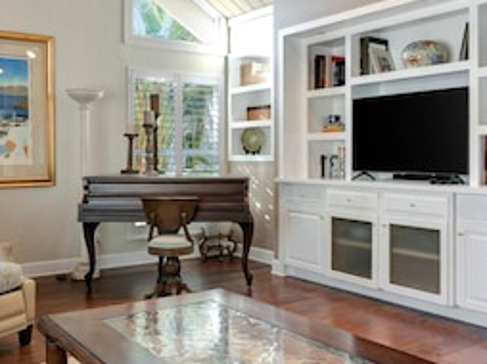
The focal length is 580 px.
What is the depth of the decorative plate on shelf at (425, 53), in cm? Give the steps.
Endpoints: (400, 56), (449, 49)
Real size ≈ 35.9 cm
Size in the image = √((449 − 400)² + (56 − 49)²) = 49 px
Depth = focal length × real size ÷ size in the image = 580 × 35.9 ÷ 49 = 424.9 cm
